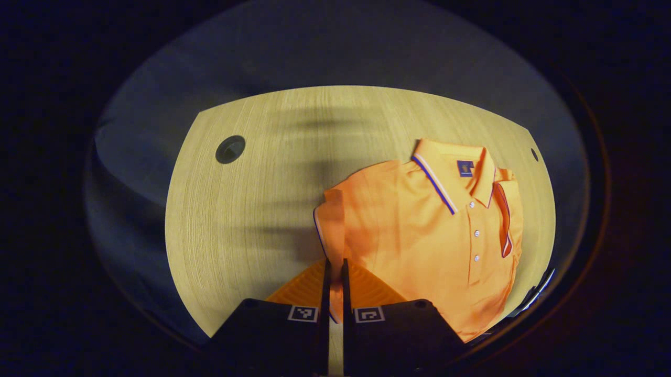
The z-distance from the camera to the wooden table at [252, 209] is 0.20 m.
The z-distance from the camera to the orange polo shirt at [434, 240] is 0.18 m.
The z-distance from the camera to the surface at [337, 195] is 0.19 m.
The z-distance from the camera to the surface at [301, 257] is 0.18 m.
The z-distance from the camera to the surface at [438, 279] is 0.16 m.
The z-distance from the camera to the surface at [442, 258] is 0.17 m.
